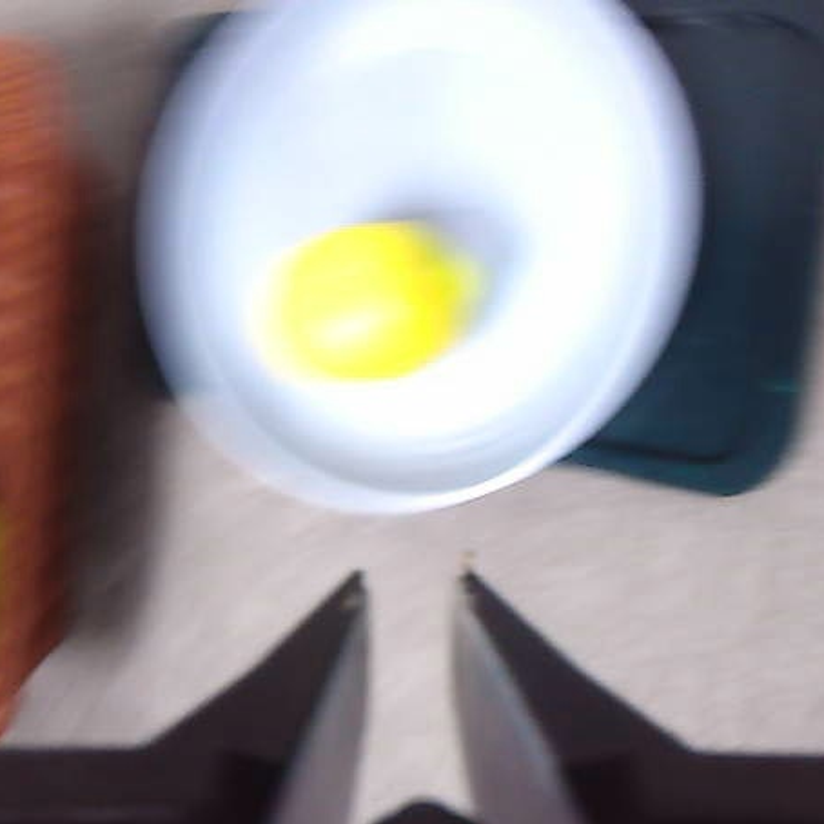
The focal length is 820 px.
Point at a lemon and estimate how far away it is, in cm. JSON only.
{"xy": [371, 298], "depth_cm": 25.8}
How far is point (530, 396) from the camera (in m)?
0.288
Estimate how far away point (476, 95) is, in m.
0.294
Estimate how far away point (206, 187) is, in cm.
32.0
